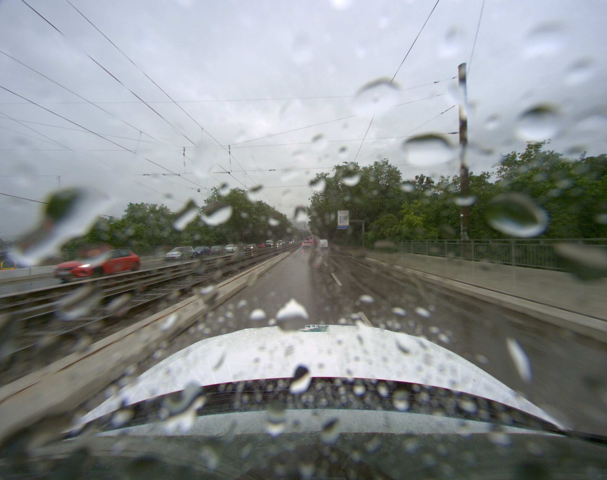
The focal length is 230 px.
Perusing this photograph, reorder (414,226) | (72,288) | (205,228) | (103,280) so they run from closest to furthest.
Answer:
(72,288) < (103,280) < (414,226) < (205,228)

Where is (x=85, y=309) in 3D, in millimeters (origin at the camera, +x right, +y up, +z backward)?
(-4994, -1573, -5099)

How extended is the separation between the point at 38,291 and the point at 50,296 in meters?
0.42

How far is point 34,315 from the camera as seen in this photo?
15.5ft

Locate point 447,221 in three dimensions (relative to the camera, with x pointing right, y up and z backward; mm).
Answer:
(15333, 1872, -24935)

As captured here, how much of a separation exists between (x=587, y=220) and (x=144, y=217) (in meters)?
92.2

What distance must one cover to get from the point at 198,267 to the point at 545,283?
1502cm

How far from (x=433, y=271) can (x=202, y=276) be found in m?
9.64

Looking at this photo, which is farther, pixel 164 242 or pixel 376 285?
pixel 164 242

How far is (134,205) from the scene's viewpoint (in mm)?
68660

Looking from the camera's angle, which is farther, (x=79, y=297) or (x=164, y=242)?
(x=164, y=242)

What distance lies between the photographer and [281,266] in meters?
13.9

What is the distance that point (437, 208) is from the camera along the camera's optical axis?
24.9 m

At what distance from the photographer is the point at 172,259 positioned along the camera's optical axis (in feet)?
81.3

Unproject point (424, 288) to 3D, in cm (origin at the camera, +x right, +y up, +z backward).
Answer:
(362, -152, -705)

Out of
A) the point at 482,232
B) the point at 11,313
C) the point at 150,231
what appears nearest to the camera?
the point at 11,313

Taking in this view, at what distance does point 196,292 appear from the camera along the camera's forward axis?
6399 millimetres

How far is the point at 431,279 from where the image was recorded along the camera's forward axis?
7.98 m

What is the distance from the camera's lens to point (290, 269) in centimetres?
1203

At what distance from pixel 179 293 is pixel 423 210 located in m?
26.9

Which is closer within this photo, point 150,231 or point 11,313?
point 11,313

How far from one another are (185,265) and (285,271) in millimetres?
7917

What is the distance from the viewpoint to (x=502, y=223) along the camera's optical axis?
19036 mm
